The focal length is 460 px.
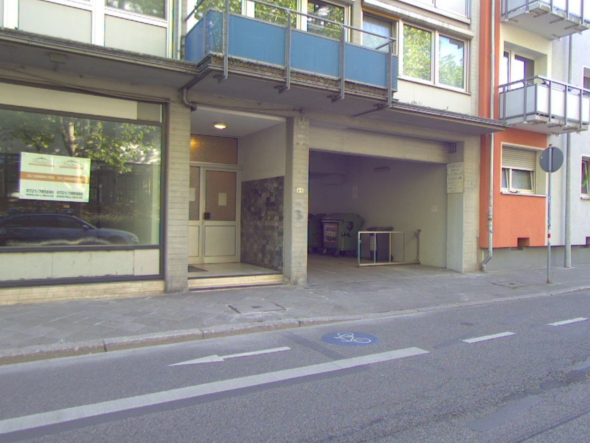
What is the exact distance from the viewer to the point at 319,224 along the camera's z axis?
1656 centimetres

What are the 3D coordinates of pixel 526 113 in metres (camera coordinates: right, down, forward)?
(5.92, -2.64, 11.69)

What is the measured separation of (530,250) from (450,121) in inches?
214

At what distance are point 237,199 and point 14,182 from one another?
5.35m

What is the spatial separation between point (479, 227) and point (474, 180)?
47.9 inches

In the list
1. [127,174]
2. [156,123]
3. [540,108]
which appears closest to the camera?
[156,123]

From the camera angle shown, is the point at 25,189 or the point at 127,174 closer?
the point at 25,189

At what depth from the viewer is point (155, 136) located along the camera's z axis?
862 cm

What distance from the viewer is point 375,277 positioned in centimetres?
1037

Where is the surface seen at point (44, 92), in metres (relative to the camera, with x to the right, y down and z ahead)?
(-3.97, -1.96, 7.15)

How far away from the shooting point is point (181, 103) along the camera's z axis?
26.8 feet

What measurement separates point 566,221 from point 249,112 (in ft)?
36.1

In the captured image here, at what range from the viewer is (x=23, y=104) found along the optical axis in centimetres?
704

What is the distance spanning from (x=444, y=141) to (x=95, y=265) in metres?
9.39

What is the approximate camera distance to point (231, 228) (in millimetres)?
11451

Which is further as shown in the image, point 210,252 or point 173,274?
point 210,252

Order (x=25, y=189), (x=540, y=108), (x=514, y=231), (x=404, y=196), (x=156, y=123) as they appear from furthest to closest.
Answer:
1. (x=404, y=196)
2. (x=514, y=231)
3. (x=540, y=108)
4. (x=156, y=123)
5. (x=25, y=189)

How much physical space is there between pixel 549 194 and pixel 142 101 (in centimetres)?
1207

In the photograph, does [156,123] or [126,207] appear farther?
[126,207]

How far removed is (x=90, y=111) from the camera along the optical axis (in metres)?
7.47

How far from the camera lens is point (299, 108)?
9485mm

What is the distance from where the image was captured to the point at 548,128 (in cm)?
1335

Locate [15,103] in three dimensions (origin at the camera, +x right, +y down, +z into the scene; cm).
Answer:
(-432, -175, 699)
